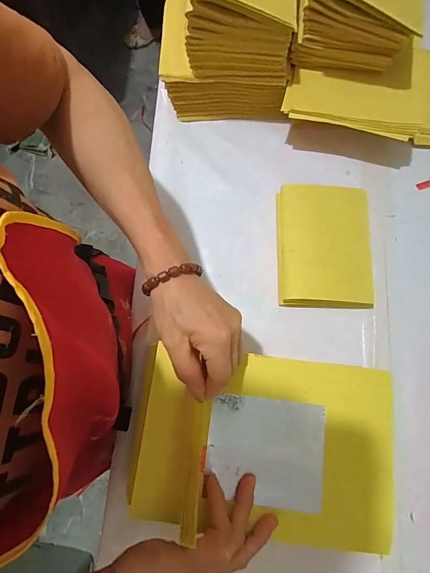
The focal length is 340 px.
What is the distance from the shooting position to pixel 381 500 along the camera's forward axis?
0.982 ft

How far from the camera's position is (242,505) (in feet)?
0.95

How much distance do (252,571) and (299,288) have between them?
321 mm

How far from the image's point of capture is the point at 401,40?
370mm

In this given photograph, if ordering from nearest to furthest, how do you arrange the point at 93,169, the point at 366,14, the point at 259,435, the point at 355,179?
the point at 93,169, the point at 259,435, the point at 366,14, the point at 355,179

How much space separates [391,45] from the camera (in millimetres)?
382

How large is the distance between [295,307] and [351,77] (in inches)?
11.98

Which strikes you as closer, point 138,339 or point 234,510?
point 234,510

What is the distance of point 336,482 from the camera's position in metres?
0.30

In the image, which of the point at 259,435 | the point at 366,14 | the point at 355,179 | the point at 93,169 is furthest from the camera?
the point at 355,179

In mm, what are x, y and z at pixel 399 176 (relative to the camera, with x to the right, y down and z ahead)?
(262, -155, 484)

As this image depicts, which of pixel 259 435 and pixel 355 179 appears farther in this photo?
pixel 355 179

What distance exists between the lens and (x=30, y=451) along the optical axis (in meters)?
0.19

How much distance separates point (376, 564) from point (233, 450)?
0.22 meters

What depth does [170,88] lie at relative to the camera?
0.45 meters

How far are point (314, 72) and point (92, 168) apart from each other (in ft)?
1.09

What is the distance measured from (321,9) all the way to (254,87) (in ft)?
0.36

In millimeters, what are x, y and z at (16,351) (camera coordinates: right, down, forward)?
(-104, 34, 179)

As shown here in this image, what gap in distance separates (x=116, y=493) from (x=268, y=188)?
421 mm

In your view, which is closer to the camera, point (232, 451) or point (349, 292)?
point (232, 451)

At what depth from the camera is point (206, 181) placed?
47.9 centimetres

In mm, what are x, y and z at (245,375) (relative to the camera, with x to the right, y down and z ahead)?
(29, 85, 325)

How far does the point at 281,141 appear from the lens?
0.49m
